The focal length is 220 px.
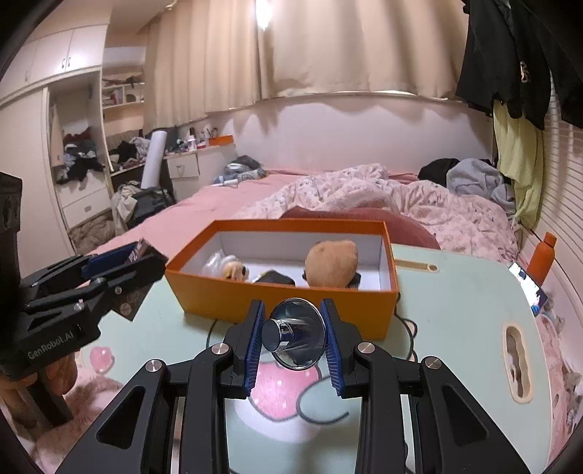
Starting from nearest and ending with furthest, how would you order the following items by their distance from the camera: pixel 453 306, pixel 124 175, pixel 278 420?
pixel 278 420
pixel 453 306
pixel 124 175

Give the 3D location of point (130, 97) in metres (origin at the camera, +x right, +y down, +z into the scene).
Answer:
(-1.754, -1.648, 1.550)

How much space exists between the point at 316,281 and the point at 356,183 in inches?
19.36

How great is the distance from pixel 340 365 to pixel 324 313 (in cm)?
3.5

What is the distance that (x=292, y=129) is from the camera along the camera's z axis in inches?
54.98

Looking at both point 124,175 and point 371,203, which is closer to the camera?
point 371,203

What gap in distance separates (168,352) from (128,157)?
222.5cm

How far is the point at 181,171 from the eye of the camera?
1.48m

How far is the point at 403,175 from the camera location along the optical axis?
3.836 feet

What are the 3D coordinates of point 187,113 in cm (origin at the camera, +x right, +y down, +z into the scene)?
(-93.5, -120.8, 159.6)

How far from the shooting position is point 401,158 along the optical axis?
1170 millimetres

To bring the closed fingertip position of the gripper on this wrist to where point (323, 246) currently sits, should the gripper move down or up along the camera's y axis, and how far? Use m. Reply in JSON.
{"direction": "up", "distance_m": 0.038}

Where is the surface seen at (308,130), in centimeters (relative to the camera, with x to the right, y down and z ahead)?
(11.3, -78.4, 135.4)

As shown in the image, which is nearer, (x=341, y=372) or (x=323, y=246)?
(x=341, y=372)

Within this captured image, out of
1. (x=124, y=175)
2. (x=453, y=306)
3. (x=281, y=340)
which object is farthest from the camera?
(x=124, y=175)

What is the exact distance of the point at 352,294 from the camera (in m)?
0.17

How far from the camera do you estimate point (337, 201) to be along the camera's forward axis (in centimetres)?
57.3

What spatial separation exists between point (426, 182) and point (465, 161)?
258mm

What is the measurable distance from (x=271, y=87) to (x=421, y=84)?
38.46 inches

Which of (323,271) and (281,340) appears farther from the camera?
(323,271)

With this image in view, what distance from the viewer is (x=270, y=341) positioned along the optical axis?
0.10 meters

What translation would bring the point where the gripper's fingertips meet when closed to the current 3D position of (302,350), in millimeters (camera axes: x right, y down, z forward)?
(5, 14, -27)

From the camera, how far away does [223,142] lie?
60.02 inches

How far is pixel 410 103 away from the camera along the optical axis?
0.97 meters

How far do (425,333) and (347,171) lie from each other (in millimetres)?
1102

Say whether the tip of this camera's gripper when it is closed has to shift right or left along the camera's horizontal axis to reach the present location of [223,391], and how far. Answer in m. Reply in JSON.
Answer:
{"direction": "left", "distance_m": 0.026}

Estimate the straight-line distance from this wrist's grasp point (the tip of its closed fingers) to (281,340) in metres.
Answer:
0.03
